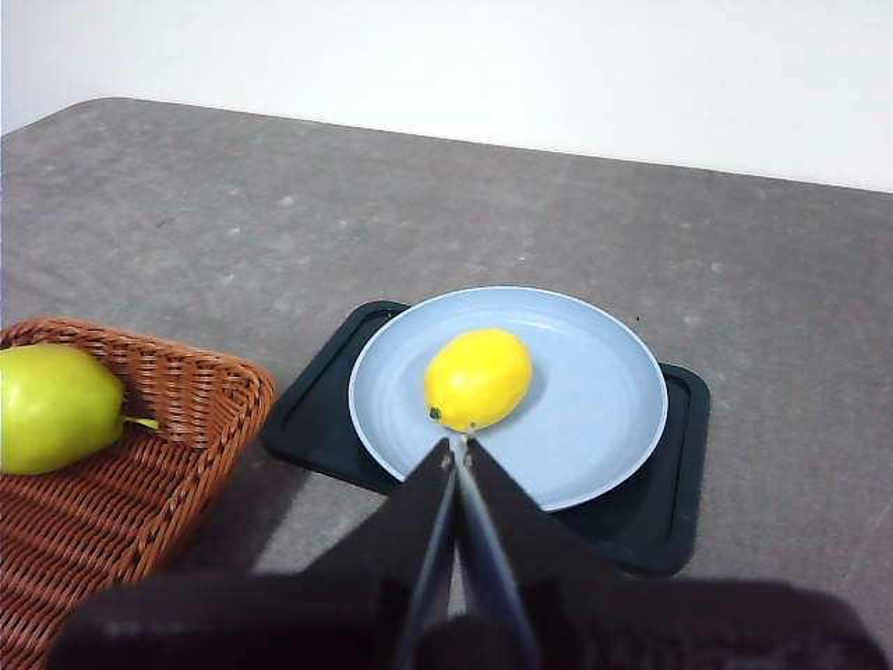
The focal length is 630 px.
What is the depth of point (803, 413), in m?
0.411
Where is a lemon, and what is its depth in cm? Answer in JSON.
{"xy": [477, 380], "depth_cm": 36.2}
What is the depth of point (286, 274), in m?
0.545
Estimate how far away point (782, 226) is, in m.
0.591
